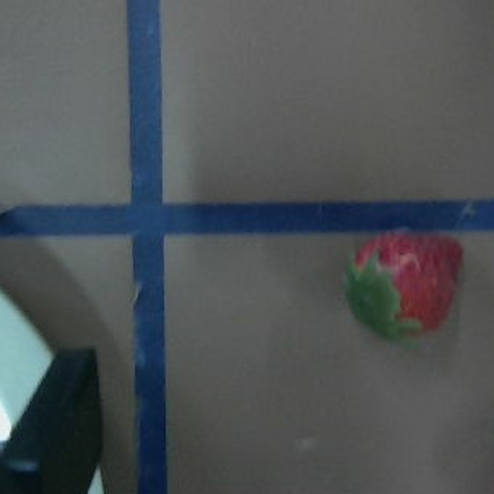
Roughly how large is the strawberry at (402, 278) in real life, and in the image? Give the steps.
Actual size ≈ 3.1 cm
Edge pixels: (397, 340), (407, 232)
Size in the image = √((407 - 397)² + (340 - 232)²) = 108 px
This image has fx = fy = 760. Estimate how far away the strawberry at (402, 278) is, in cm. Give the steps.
Distance from the camera = focal length · actual size / size in the image = 760 · 3.1 / 108 = 21.8 cm
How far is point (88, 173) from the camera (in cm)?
23.1
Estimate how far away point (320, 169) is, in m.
0.232
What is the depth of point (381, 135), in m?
0.230
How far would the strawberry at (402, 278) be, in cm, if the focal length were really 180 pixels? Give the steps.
Distance from the camera = focal length · actual size / size in the image = 180 · 3.1 / 108 = 5.2 cm
